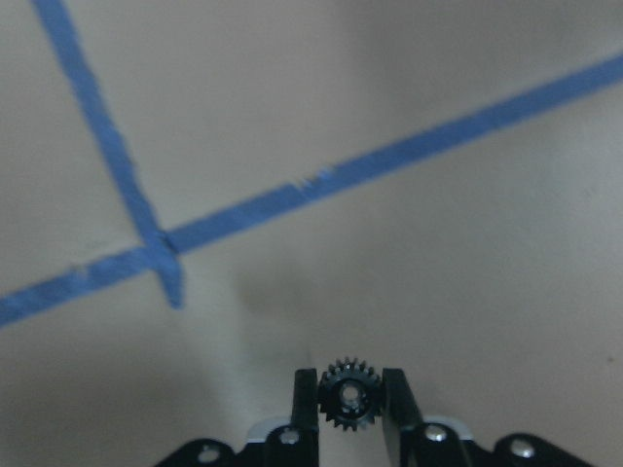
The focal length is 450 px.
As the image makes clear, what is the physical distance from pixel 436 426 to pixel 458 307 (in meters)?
0.076

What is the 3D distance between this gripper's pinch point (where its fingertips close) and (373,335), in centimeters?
2.8

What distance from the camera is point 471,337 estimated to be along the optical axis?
183 millimetres

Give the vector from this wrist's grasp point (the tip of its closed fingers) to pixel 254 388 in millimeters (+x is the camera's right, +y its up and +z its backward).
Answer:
(-36, -2, -16)

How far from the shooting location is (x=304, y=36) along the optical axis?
16.3 centimetres

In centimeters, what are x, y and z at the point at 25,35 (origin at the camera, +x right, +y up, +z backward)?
(-9.8, 6.8, -15.3)

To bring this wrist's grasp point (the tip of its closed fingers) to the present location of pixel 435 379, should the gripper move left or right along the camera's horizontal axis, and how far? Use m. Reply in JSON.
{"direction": "right", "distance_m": 0.037}

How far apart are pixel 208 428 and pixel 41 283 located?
8.3 centimetres

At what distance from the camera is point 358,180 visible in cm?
17.1

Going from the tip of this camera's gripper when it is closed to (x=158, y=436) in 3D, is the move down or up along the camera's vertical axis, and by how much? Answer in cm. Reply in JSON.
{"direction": "down", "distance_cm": 2.0}

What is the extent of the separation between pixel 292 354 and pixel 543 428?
11.2cm

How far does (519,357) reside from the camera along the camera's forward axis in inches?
7.31

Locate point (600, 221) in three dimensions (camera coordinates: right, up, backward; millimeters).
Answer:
(116, 6, -183)

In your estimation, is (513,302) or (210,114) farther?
(513,302)

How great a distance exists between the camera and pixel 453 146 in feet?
0.568

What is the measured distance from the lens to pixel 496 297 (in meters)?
0.182

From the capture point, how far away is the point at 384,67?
167 mm

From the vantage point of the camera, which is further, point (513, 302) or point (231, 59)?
point (513, 302)

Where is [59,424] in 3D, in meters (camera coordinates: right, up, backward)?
(-0.096, -0.072, -0.170)

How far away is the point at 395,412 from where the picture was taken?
0.123 meters

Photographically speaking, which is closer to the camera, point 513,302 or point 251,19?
point 251,19

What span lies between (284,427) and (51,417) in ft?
0.356

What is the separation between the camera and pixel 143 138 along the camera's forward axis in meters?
0.161

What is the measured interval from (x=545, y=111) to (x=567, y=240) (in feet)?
0.172

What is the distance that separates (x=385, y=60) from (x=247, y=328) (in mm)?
113
